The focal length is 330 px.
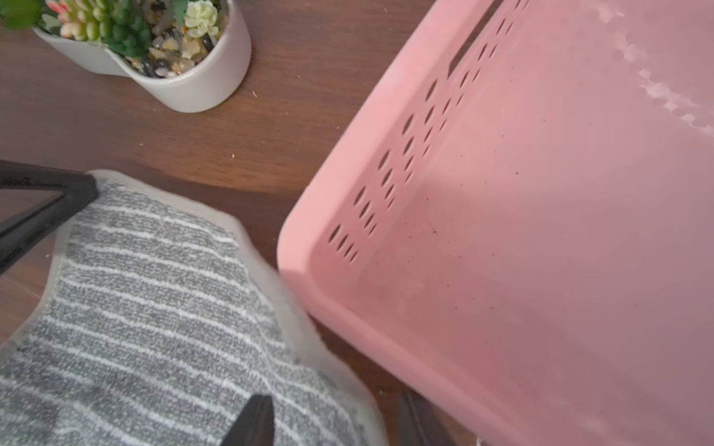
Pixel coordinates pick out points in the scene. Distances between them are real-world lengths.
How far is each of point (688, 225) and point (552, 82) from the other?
9.2cm

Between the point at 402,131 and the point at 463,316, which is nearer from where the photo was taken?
the point at 402,131

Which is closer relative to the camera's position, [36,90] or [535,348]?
[535,348]

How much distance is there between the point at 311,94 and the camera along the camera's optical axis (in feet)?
0.719

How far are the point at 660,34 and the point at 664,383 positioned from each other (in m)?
0.167

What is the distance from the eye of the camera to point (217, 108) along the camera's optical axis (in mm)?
224

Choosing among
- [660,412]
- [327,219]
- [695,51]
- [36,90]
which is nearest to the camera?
[327,219]

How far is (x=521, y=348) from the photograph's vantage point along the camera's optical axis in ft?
0.572

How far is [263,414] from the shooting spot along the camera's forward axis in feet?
0.265

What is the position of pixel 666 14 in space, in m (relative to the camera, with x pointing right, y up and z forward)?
(0.165, 0.106, 0.200)

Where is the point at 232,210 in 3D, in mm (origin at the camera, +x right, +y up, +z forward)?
(-80, 8, 206)

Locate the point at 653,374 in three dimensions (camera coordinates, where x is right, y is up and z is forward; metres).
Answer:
(0.133, -0.064, 0.168)

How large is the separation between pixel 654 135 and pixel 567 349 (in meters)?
0.113

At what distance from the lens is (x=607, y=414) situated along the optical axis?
166 millimetres

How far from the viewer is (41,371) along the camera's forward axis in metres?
0.188

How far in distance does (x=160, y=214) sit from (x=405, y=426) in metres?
0.189

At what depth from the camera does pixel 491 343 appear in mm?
176

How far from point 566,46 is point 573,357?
0.158 metres

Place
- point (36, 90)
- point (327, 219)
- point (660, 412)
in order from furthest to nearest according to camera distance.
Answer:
point (36, 90) → point (660, 412) → point (327, 219)

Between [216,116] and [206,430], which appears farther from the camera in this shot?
[216,116]

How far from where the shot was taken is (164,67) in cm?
18.6

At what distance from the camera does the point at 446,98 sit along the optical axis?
159 millimetres

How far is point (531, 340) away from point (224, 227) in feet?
0.574
